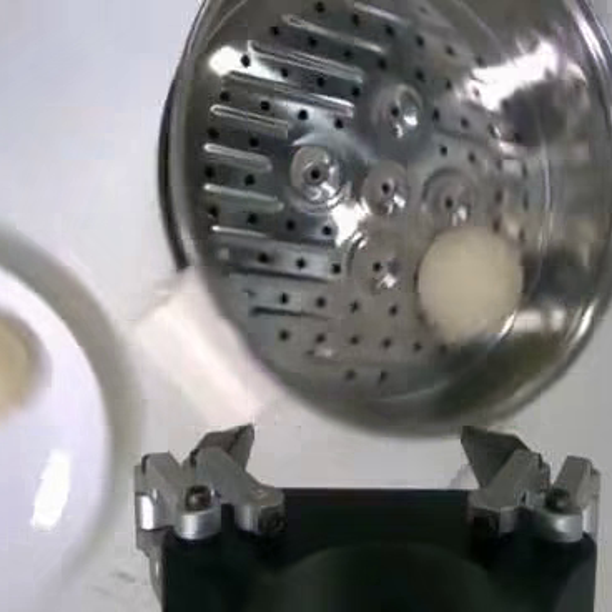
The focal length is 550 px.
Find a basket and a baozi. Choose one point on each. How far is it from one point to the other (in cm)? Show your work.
Basket: pixel (296, 98), depth ≈ 34.7 cm
Baozi: pixel (471, 280), depth ≈ 36.9 cm
Gap in the image plane ≈ 16.4 cm
Depth gap = 36.9 − 34.7 = 2.2 cm
Distance = √(gap in the image plane² + depth gap²) = √(16.4² + 2.2²) = 16.5 cm
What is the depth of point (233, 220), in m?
0.336
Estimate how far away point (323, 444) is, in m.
0.516
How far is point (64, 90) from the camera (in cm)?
42.5
